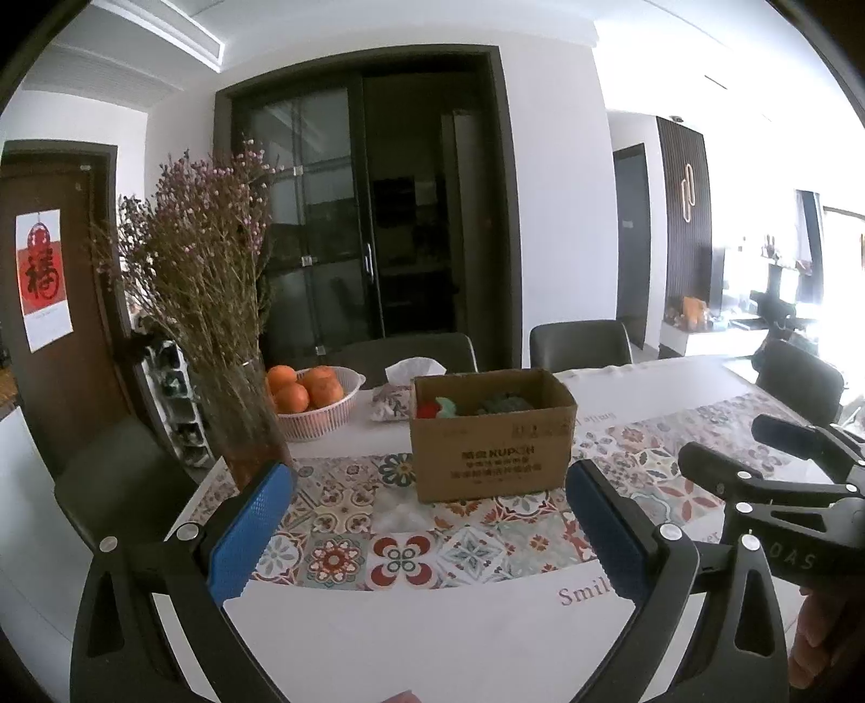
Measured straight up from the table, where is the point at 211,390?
roughly 0.222 m
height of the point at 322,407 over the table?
roughly 0.077 m
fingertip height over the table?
roughly 0.301 m
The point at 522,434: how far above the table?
roughly 0.122 m
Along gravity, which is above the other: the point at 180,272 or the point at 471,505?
the point at 180,272
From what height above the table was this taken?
roughly 0.383 m
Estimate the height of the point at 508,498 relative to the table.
roughly 0.000 m
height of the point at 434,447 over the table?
roughly 0.112 m
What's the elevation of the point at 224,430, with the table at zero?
roughly 0.153 m
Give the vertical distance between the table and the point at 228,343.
roughly 0.285 m
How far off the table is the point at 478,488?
roughly 0.029 m
